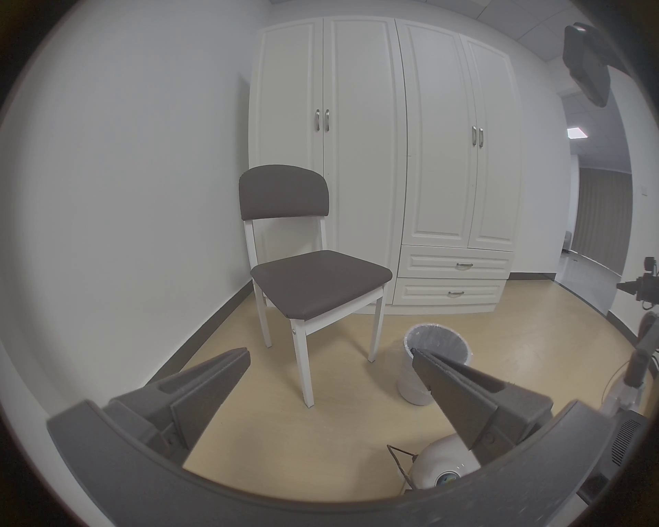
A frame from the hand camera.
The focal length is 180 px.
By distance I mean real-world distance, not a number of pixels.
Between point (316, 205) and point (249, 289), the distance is 89 centimetres.
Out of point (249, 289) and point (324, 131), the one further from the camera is point (249, 289).
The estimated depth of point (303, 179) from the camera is 69 centimetres.
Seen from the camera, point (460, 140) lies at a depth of 65 centimetres.
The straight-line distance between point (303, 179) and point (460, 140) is 81 centimetres.
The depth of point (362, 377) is 65 centimetres.
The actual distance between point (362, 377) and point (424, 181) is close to 94 centimetres.
